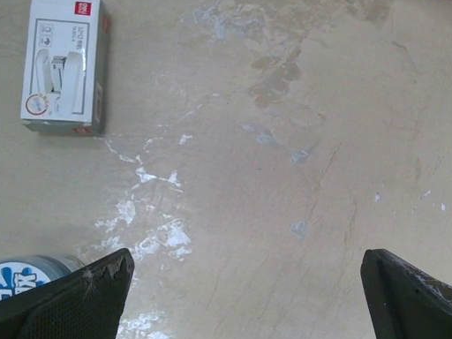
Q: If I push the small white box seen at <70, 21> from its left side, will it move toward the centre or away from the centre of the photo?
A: toward the centre
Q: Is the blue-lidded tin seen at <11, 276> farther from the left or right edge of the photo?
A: right
